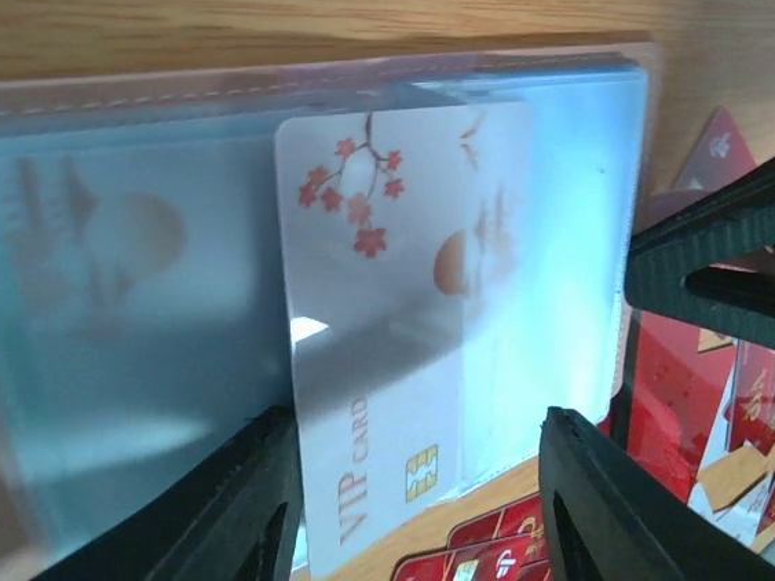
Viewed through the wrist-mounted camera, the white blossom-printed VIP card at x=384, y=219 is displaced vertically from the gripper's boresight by 36 mm up.
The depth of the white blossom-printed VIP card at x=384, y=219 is 91 mm.
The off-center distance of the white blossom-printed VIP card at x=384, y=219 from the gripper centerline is 7 mm to the left.
